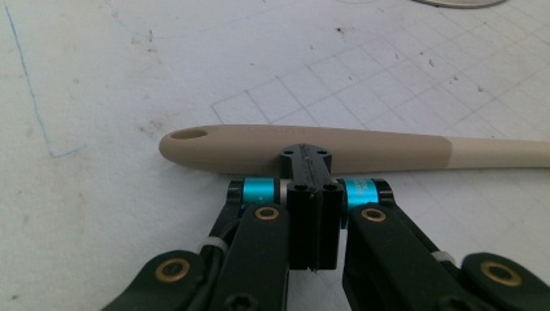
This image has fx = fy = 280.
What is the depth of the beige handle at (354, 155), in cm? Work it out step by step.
Physical span ~ 1.5 cm
Opposite edges: (354, 130), (354, 171)
Span in pixels = 171 - 130 = 41 px
Depth = focal length * physical span / span in pixels = 280 * 1.5 / 41 = 10.2 cm
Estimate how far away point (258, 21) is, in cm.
17.8
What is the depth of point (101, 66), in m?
0.147
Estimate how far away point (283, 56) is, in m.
0.161
